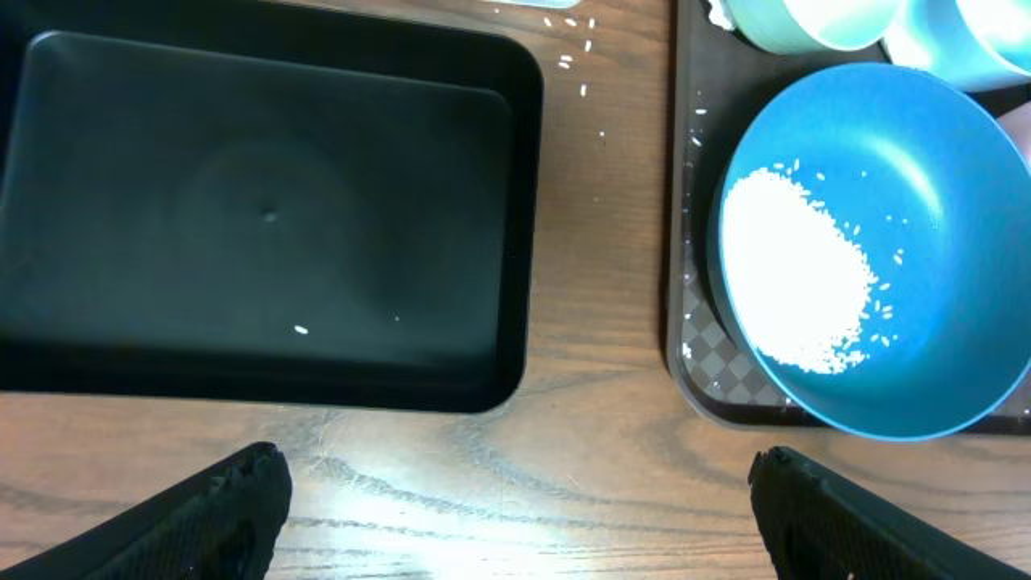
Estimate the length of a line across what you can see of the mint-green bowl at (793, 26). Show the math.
Physical size ~ 8.2 cm
Opposite edges: (738, 27), (888, 27)
Size in the image = 888 - 738 = 150 px
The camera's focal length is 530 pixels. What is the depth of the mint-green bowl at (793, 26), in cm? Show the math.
Distance = focal length * physical size / size in the image = 530 * 8.2 / 150 = 29.0 cm
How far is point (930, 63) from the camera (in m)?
0.318
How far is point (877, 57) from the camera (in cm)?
33.6
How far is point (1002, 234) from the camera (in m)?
0.300
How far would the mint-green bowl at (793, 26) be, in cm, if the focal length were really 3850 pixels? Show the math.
Distance = focal length * physical size / size in the image = 3850 * 8.2 / 150 = 210.5 cm
